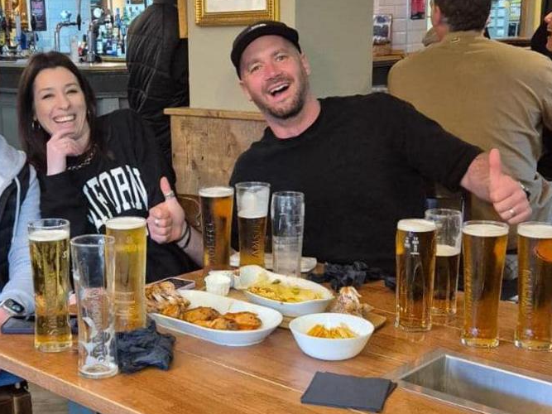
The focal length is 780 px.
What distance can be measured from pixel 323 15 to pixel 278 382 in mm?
2197

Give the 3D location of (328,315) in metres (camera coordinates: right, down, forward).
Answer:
(0.10, 0.20, 1.45)

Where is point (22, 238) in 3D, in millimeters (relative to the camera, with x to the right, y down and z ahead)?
(-689, 85, 2083)

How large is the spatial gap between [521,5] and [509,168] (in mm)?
9413

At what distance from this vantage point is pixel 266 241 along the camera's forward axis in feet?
6.58

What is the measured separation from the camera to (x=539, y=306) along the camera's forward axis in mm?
1381

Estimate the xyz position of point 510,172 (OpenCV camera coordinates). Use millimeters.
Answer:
(821, -122, 2773)

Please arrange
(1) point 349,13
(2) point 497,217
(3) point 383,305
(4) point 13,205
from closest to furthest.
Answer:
(3) point 383,305 → (4) point 13,205 → (2) point 497,217 → (1) point 349,13

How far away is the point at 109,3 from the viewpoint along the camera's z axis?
12586mm

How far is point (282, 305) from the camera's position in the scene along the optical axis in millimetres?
1530

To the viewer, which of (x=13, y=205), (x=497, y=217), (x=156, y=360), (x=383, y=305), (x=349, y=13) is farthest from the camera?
(x=349, y=13)

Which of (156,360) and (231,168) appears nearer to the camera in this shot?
(156,360)

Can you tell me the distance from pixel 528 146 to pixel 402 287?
1.53 metres

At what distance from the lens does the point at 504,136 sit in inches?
109

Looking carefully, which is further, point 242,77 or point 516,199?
point 242,77

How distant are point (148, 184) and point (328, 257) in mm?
570

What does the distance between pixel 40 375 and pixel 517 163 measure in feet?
6.47

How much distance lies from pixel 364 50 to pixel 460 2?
547 millimetres

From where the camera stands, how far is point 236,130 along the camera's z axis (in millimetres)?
3385

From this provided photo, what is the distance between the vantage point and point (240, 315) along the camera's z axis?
1.49m

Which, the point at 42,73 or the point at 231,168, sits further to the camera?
the point at 231,168

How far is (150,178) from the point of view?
2.28 m

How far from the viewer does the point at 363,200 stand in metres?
2.24
